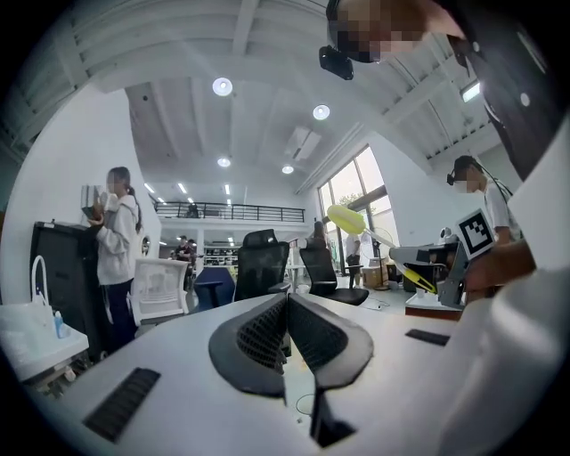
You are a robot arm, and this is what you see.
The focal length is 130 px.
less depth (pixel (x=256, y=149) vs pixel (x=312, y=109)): Pixel (x=312, y=109)
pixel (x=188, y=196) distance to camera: 6.73 m
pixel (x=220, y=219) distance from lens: 5.46 m
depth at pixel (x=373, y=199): 3.76 m
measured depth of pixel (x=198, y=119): 3.59 m
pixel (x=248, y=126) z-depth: 4.24 m
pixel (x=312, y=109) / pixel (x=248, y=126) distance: 2.36 m
